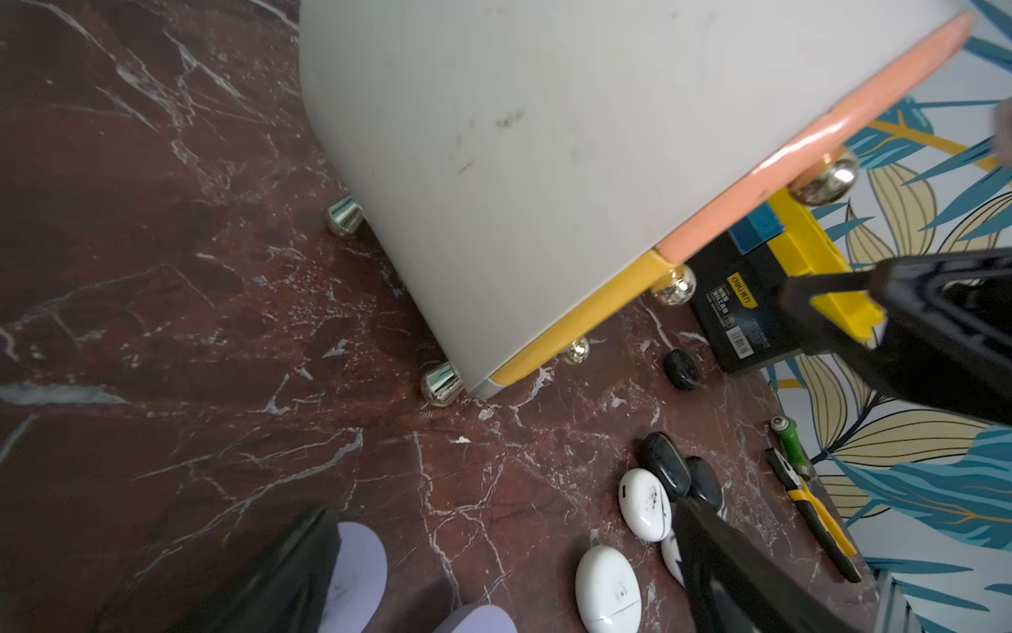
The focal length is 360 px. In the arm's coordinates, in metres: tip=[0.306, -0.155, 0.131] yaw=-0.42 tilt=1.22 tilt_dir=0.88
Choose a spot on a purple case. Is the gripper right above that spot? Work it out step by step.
Purple case: at (361, 569)
Spot straight below the gripper: (378, 550)
Gap right in the image ~ -0.007 m
Gap up in the image ~ -0.006 m
Image right, in the arm's axes = (cos(yaw), sin(yaw)) = (cos(-0.42), sin(-0.42)) = (0.913, -0.408)
Image up, in the arm's axes = (-sin(yaw), cos(yaw)) = (0.408, 0.913)
Move = gap right * image right + gap up * image up = -0.007 * (0.913, -0.408) + (-0.006) * (0.408, 0.913) = (-0.009, -0.003) m
Target = tip + move = (0.306, -0.155) + (-0.009, -0.003) = (0.297, -0.158) m
Length of the move = sqrt((-0.009)**2 + (-0.003)**2) = 0.009 m
Lined up (within 0.02 m)? 0.009 < 0.02, so yes
